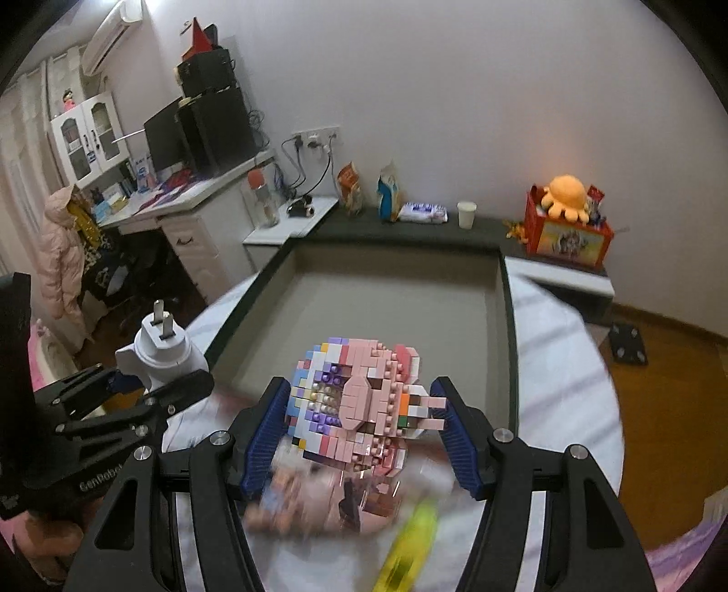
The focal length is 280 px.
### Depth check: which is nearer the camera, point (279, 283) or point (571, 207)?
point (279, 283)

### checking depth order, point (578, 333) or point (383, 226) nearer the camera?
point (578, 333)

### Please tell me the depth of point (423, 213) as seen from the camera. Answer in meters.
1.055

